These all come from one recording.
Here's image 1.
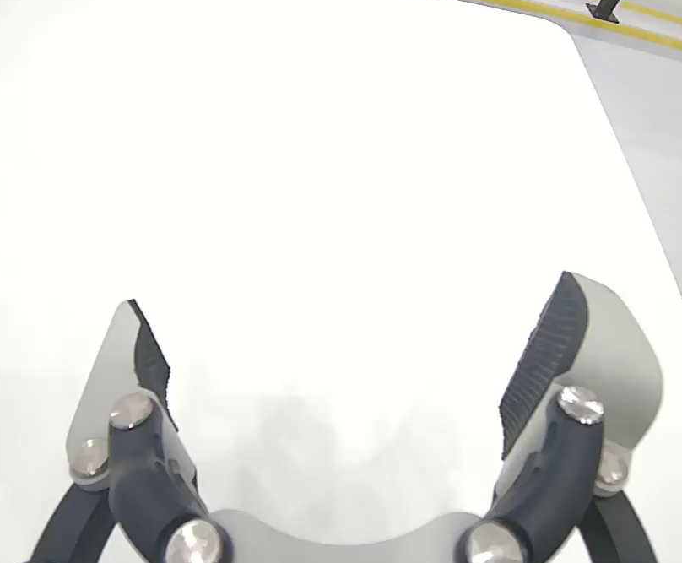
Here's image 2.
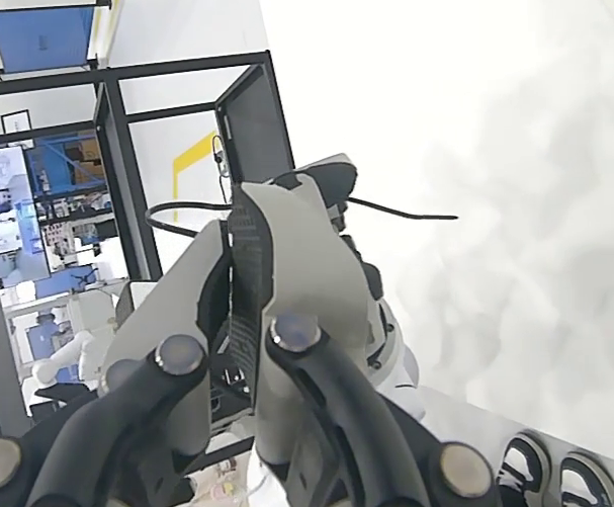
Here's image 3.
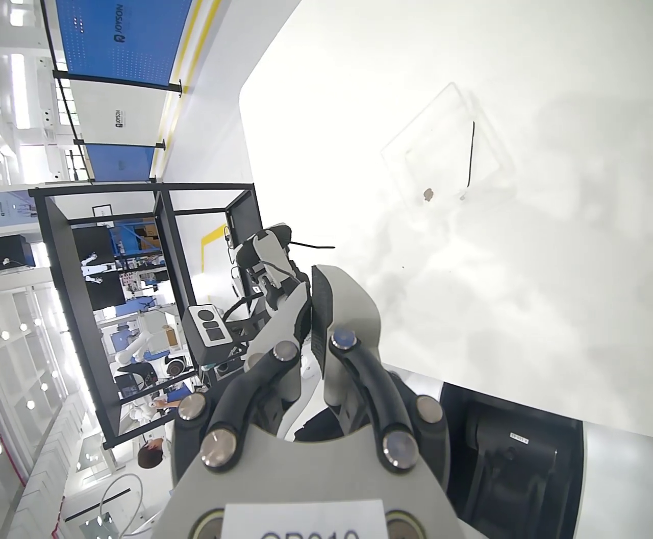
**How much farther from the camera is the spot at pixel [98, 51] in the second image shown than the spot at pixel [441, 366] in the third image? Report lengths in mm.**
4089 millimeters

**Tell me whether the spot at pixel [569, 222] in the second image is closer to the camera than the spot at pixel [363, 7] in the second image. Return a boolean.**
True

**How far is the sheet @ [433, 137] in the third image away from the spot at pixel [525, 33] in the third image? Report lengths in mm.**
116 millimeters

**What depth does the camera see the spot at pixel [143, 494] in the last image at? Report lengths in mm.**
3436 millimeters

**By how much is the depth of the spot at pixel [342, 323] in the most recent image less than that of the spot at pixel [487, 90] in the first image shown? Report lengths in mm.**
246 millimeters

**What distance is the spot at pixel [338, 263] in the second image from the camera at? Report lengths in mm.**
104 millimeters

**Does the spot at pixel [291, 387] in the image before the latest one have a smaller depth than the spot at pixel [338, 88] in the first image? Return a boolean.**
True

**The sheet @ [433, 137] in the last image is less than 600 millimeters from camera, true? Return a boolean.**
True

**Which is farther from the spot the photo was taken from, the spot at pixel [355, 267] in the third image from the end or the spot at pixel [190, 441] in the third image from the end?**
The spot at pixel [355, 267] in the third image from the end

